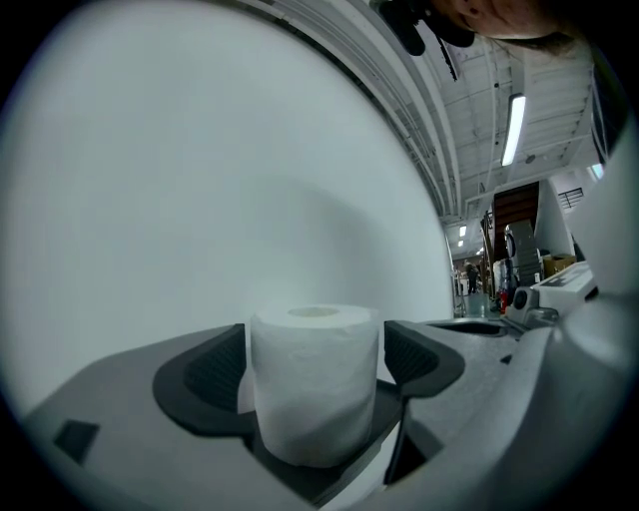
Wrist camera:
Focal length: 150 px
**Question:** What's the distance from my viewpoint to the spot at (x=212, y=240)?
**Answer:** About 10.9 cm.

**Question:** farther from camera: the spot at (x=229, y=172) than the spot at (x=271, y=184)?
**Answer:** No.

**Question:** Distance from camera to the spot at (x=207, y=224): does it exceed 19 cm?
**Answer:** No.

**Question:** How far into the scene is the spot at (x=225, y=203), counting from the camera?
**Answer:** About 12.1 cm.

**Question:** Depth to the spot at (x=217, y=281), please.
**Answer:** About 10.7 cm.

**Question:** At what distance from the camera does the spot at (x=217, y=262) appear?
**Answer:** About 10.9 cm.

